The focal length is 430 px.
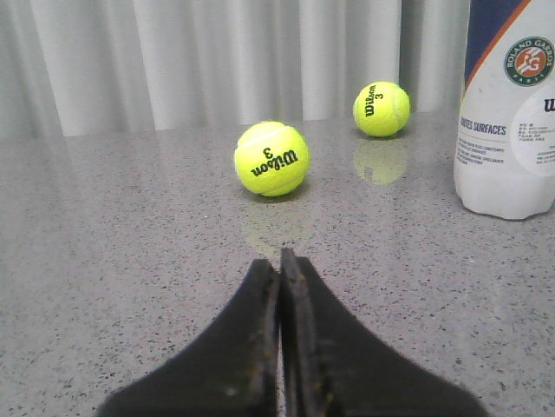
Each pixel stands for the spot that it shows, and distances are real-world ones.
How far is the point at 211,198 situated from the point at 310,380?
1.113 feet

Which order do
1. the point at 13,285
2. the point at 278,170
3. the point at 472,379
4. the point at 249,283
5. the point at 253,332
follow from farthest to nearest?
the point at 278,170, the point at 13,285, the point at 472,379, the point at 249,283, the point at 253,332

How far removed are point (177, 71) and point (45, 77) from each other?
0.614 feet

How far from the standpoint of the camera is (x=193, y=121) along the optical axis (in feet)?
2.123

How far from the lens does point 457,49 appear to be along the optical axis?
61.2 centimetres

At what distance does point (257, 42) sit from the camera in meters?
0.599

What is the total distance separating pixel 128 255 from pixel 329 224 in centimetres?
15.0

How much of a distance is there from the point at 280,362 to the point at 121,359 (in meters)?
0.087

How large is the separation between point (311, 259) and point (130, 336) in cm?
12.0

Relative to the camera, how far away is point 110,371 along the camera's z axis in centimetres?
20.8

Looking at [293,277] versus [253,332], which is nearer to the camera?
[253,332]

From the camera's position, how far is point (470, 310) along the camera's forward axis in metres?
0.230

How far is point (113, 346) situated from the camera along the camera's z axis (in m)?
0.224

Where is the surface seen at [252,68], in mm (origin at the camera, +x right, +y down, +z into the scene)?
(-36, -176, 613)

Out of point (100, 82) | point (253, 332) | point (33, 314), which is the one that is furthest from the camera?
point (100, 82)

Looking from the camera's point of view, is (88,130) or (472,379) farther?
(88,130)

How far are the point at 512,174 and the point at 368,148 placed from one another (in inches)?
8.22

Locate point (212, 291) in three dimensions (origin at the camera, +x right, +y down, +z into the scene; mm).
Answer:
(-40, 61, 261)

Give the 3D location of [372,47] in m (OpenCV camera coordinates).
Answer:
(0.134, -0.204, 0.609)

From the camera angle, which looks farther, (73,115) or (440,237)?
(73,115)

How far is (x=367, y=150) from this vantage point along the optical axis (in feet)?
1.607

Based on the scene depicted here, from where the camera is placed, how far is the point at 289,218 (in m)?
0.344

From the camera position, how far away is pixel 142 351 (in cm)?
21.9
